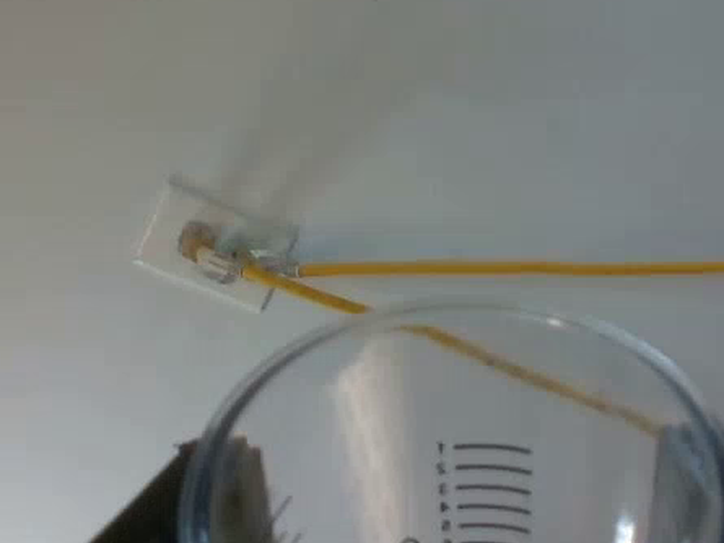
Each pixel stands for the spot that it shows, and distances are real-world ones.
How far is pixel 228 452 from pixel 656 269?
0.832m

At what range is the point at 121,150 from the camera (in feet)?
2.611

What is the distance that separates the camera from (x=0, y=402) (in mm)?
855

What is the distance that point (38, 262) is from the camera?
2.677ft

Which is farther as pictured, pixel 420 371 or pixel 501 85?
pixel 501 85

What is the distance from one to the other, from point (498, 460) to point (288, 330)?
0.752 m

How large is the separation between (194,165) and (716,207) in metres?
0.478

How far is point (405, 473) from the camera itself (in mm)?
125

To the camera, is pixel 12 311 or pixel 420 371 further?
pixel 12 311

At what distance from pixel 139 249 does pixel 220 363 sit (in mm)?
131

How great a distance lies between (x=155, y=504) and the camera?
9.8 centimetres

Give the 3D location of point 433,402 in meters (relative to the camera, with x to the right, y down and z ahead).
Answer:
(0.009, 0.016, 0.121)

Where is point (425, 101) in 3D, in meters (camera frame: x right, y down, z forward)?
(0.053, -0.143, 0.830)

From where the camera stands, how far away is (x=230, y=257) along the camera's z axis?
0.838m

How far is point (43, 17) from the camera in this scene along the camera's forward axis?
0.747 meters

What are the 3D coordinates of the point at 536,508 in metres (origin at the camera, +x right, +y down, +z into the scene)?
(0.023, 0.031, 0.127)

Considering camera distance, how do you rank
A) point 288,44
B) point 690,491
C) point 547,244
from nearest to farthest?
1. point 690,491
2. point 288,44
3. point 547,244

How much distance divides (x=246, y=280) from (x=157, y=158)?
0.413 feet

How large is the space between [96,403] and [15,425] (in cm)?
6.7

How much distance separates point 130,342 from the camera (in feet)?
2.827

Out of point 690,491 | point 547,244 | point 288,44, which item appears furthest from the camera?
point 547,244

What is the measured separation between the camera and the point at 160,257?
2.720 feet
